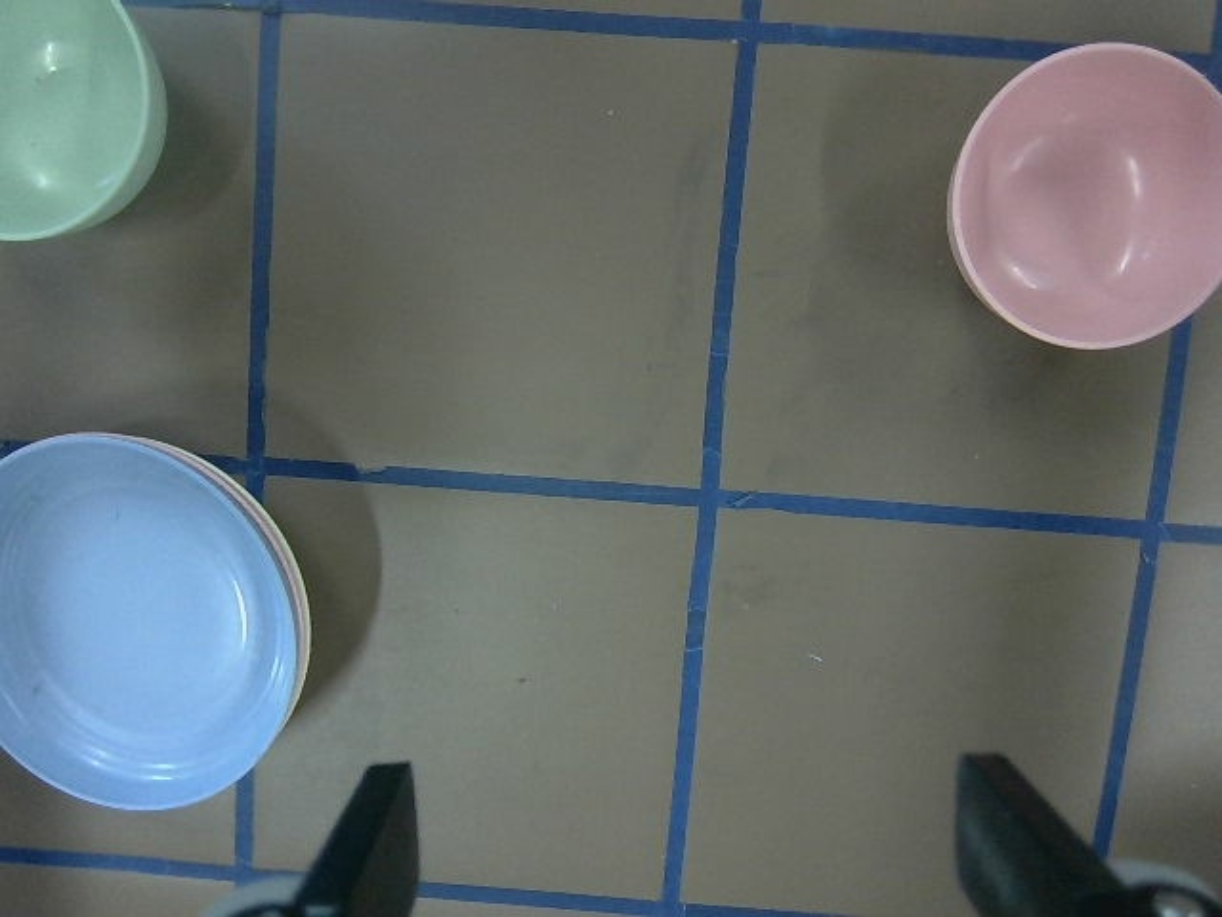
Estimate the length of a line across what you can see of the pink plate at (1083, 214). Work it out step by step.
Real span ≈ 13.7 cm
Opposite edges: (1085, 46), (1085, 346)
Apparent span = 346 - 46 = 300 px
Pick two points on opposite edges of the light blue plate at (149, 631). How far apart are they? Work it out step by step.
Real span ≈ 19.9 cm
Opposite edges: (148, 447), (148, 809)
Apparent span = 809 - 447 = 362 px
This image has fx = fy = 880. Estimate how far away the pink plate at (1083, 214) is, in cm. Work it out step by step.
Distance from the camera = focal length × real span / apparent span = 880 × 13.7 / 300 = 40.2 cm
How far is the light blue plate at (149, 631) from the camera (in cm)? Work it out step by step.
Distance from the camera = focal length × real span / apparent span = 880 × 19.9 / 362 = 48.4 cm
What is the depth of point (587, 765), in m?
0.496
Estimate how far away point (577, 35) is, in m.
0.451
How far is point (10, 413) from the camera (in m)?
0.482
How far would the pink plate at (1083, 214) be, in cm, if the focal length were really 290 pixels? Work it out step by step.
Distance from the camera = focal length × real span / apparent span = 290 × 13.7 / 300 = 13.2 cm
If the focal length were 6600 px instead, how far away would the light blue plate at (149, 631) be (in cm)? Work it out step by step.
Distance from the camera = focal length × real span / apparent span = 6600 × 19.9 / 362 = 362.8 cm
